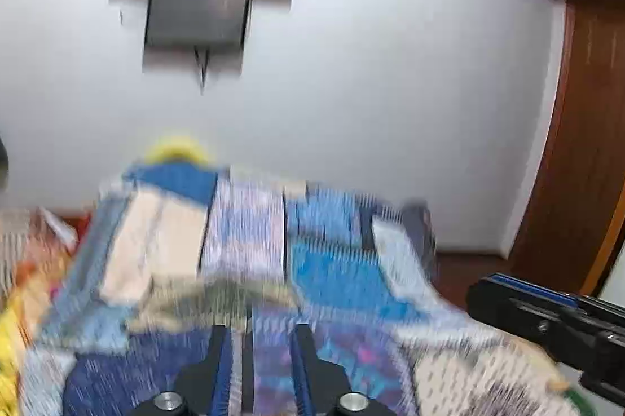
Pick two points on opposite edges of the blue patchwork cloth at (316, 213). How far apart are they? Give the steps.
True span: about 19.1 cm
Endpoints: (286, 208), (360, 221)
Apparent span = sqrt((360 - 286)^2 + (221 - 208)^2) = 75 px
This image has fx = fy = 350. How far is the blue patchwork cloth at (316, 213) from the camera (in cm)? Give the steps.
Distance = focal length * true span / apparent span = 350 * 19.1 / 75 = 89.1 cm
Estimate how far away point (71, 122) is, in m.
1.290
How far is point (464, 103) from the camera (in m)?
1.477
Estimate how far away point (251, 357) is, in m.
0.375
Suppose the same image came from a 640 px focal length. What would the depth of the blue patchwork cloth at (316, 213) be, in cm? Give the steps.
Distance = focal length * true span / apparent span = 640 * 19.1 / 75 = 163.0 cm
